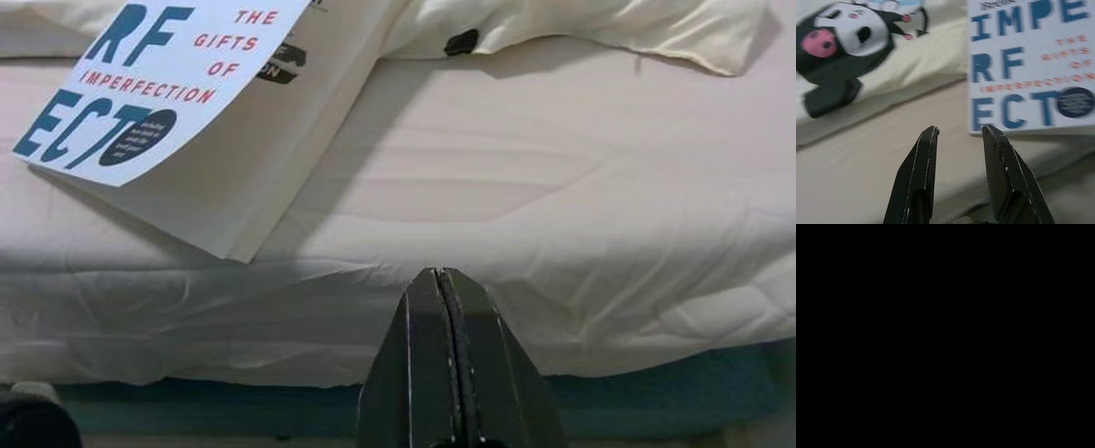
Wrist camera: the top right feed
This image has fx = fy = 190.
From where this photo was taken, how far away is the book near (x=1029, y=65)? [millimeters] Approximately 211 mm
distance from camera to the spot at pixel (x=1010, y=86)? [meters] Approximately 0.212 m
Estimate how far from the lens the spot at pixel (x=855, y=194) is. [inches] Approximately 7.9 in
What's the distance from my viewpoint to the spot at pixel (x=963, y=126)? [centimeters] Approximately 22.6 cm
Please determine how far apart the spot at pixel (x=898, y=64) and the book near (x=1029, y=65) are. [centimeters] Approximately 15.0 cm
